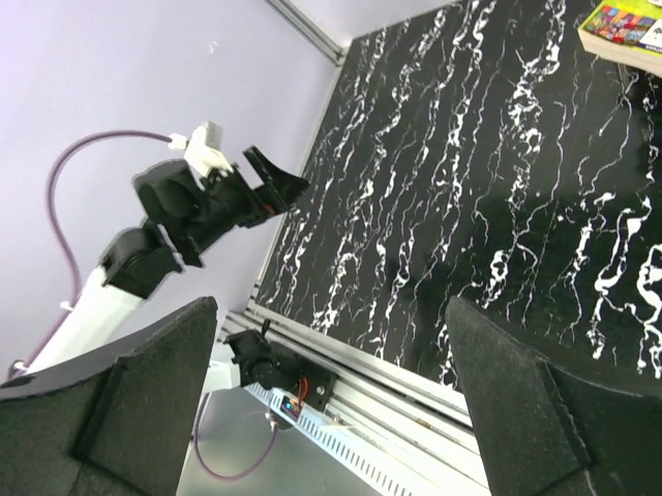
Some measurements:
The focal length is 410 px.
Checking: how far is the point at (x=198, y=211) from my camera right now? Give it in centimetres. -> around 51.4cm
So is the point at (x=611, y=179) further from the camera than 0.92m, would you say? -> no
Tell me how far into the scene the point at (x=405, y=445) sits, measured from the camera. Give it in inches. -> around 22.1in
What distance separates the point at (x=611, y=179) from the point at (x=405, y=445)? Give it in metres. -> around 0.439m
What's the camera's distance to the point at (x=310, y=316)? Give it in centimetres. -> around 78.3cm
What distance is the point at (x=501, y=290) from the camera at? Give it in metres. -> around 0.543m
